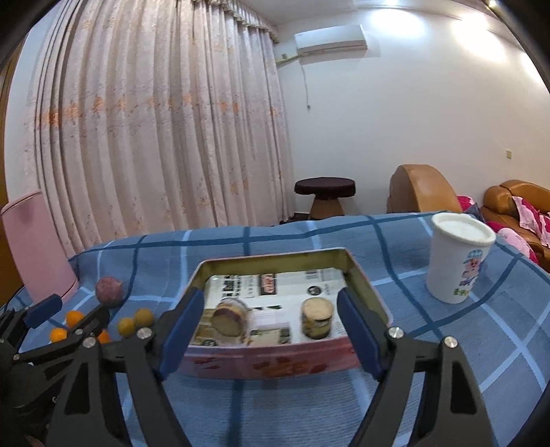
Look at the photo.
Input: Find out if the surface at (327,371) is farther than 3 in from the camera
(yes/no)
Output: Yes.
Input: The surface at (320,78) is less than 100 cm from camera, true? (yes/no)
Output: No.
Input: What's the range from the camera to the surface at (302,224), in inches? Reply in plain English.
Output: The camera is separated from the surface at (302,224) by 13.4 in.
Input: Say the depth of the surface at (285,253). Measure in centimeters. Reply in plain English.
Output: The surface at (285,253) appears at a camera distance of 27.7 cm.
